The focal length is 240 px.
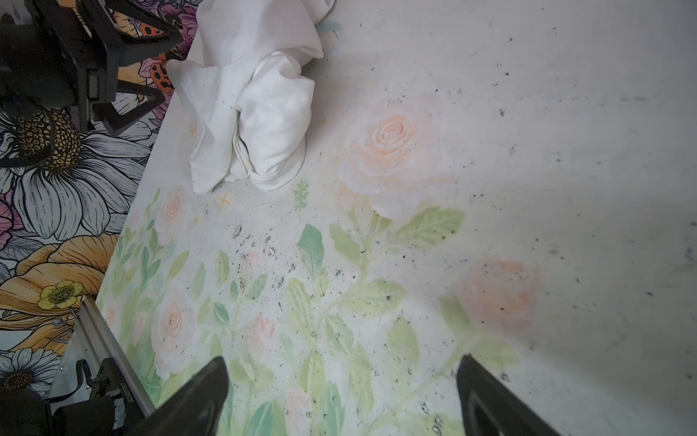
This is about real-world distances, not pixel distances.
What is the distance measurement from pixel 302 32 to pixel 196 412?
0.306 metres

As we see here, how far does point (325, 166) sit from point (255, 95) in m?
0.089

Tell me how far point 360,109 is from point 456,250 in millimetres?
163

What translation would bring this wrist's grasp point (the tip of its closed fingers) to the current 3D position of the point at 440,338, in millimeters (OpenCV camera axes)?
(71, 23, 80)

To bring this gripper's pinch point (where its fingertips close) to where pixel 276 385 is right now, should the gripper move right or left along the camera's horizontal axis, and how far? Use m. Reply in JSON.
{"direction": "left", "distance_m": 0.064}

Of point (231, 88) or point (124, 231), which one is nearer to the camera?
point (231, 88)

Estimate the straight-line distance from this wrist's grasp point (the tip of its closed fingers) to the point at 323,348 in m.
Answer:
0.136

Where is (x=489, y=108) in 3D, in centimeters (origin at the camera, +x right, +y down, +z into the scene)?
(11.4, -8.7, 18.9)

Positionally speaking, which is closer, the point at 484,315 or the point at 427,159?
the point at 484,315

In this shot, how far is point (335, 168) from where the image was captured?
0.255 meters

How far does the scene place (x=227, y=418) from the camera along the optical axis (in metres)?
0.261

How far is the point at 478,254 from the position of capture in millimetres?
173

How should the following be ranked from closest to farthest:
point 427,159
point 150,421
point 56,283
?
point 150,421, point 427,159, point 56,283

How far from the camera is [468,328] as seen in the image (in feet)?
0.548

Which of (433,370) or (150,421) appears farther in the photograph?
(433,370)

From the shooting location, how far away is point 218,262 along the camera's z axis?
1.062 feet

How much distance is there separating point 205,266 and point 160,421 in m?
0.308

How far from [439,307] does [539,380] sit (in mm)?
64

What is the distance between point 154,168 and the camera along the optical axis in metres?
0.495

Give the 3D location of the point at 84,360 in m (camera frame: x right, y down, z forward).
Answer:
(-0.472, 0.226, 0.444)

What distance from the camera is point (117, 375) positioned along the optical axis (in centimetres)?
38.4

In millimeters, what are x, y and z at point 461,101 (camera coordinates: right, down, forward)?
(98, -98, 201)

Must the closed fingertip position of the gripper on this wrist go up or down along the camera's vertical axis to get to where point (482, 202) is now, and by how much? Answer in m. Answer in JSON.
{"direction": "up", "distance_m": 0.068}

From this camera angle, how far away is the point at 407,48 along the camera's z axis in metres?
0.240

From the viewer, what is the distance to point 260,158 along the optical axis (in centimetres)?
25.2

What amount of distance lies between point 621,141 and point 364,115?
0.188 metres

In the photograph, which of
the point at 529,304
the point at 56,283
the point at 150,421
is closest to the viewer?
the point at 150,421
